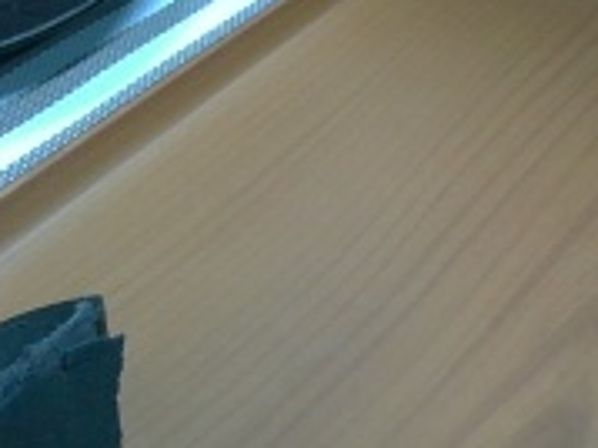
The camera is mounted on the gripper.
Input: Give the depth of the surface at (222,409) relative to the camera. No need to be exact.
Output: approximately 16 cm
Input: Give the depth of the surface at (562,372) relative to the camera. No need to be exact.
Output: approximately 16 cm
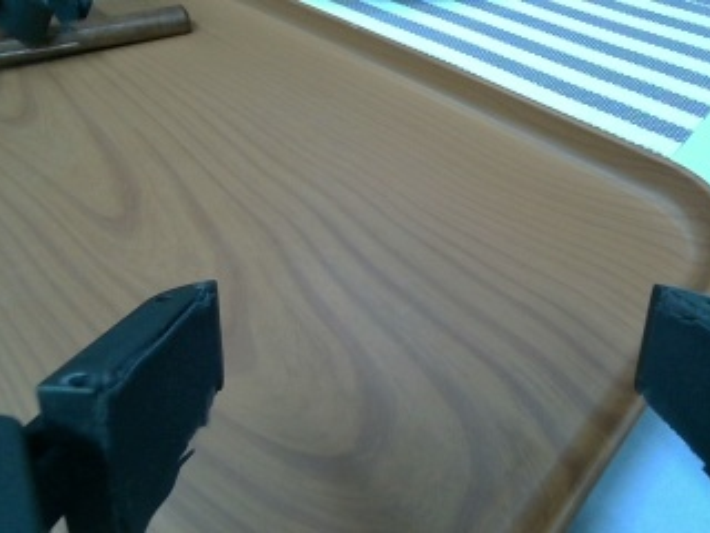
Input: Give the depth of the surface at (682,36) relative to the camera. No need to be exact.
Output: approximately 24 cm
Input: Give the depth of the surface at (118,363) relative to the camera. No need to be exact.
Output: approximately 6 cm
